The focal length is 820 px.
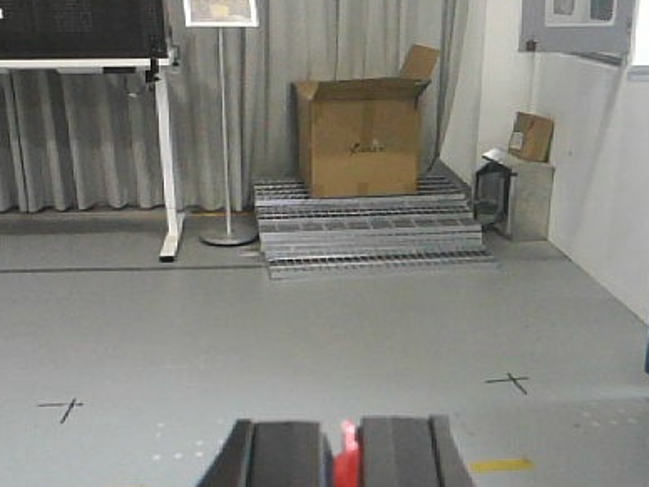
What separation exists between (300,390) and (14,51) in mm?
1778

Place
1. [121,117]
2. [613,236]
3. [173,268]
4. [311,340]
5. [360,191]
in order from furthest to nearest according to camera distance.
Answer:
1. [121,117]
2. [360,191]
3. [173,268]
4. [613,236]
5. [311,340]

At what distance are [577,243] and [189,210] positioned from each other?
185.4 centimetres

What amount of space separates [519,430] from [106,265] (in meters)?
1.897

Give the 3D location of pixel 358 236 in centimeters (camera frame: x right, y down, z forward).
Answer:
(14.2, -2.7, 340.1)

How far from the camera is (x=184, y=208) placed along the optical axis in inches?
161.01

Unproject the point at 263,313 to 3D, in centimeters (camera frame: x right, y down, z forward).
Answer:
(-21.4, 24.7, 289.2)

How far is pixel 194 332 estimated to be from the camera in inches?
108.21

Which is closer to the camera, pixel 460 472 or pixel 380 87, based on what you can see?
pixel 460 472

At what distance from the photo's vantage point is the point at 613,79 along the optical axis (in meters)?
3.044

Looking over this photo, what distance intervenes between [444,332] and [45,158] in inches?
85.97

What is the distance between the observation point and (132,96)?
3.843m

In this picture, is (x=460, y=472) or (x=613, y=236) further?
(x=613, y=236)

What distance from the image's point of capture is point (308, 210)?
355.5 centimetres

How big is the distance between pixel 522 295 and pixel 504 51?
4.587 ft

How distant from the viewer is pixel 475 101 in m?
4.052

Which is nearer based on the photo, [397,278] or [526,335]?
[526,335]

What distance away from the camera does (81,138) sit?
12.810ft

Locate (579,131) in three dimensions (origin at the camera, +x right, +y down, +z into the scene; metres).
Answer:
(1.033, -0.453, 3.347)

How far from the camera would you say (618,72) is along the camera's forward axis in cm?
298.8

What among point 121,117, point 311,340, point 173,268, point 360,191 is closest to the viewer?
point 311,340

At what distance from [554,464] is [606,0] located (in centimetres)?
168.1

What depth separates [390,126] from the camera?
3.527 meters
